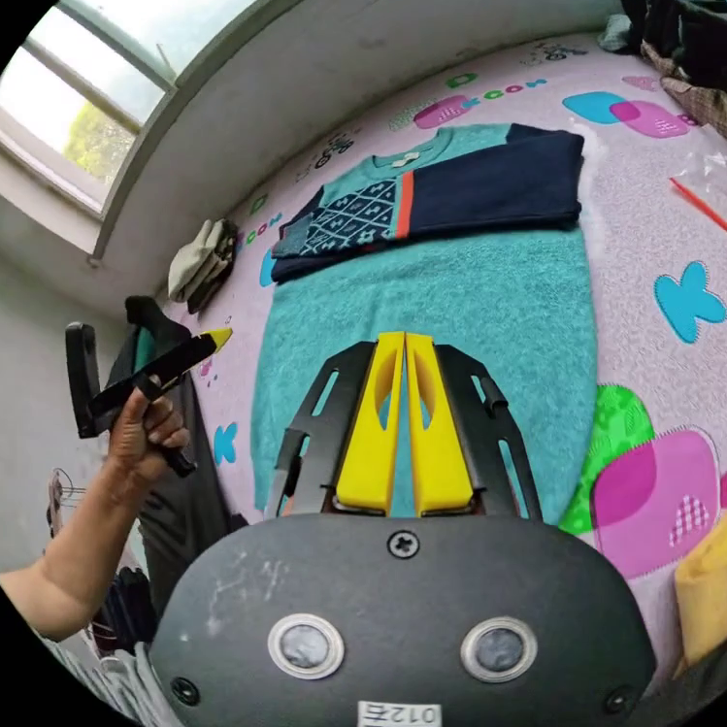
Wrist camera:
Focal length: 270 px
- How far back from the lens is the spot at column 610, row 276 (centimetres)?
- 21.9 cm
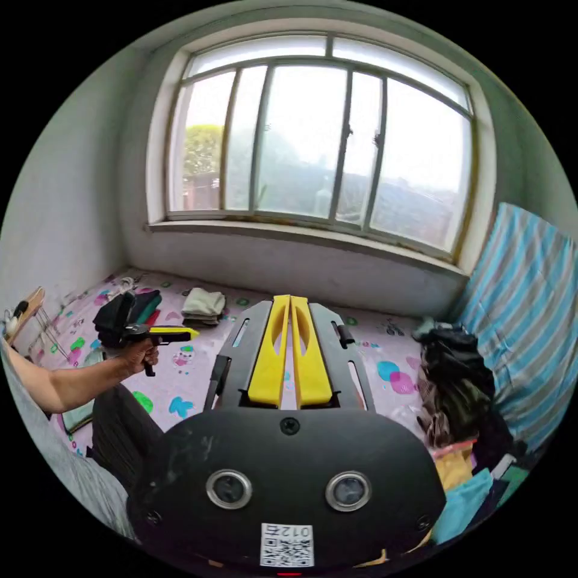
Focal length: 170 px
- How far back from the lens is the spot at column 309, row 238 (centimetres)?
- 106.9 cm
